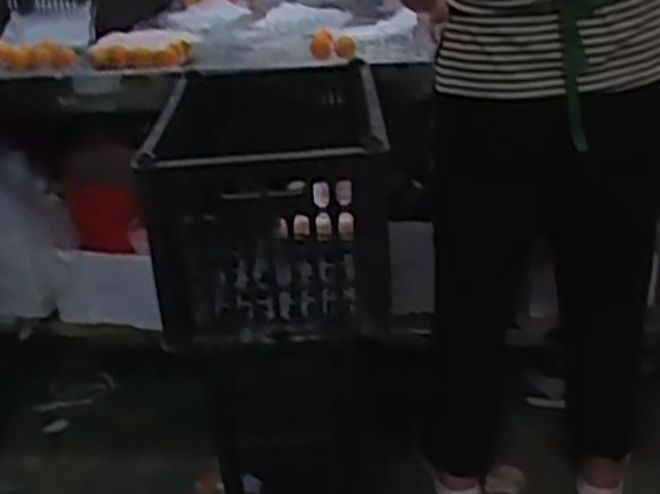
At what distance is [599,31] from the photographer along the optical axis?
3.738 feet

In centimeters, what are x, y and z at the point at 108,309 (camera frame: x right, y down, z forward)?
(-46.7, 13.2, 175.4)

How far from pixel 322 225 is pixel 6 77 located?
72.4cm

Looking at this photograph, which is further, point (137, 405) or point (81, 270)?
point (137, 405)

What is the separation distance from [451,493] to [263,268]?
711 mm

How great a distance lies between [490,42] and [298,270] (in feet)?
1.519

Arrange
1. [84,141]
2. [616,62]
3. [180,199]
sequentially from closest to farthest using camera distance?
[180,199]
[616,62]
[84,141]

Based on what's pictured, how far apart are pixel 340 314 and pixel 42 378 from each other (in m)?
0.996

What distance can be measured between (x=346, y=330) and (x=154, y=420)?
2.987 ft

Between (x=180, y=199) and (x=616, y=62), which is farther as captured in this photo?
(x=616, y=62)

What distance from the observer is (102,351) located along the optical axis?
2008mm

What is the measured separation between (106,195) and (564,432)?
1.152 meters

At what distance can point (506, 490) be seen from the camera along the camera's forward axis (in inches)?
65.48

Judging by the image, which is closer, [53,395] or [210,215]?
[210,215]

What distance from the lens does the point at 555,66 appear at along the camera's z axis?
122.9cm

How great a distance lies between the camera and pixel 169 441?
1999mm

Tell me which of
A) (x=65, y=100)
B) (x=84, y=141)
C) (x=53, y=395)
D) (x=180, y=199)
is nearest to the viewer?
(x=180, y=199)

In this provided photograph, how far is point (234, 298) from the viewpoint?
1198 mm

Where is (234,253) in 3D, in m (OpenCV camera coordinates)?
(-0.134, 0.010, 1.165)

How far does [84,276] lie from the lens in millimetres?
1723

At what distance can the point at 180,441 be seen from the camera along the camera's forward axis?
200.1 cm

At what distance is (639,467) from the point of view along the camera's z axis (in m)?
1.586

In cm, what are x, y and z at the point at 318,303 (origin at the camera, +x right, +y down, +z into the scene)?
(-1.6, 8.1, 118.7)
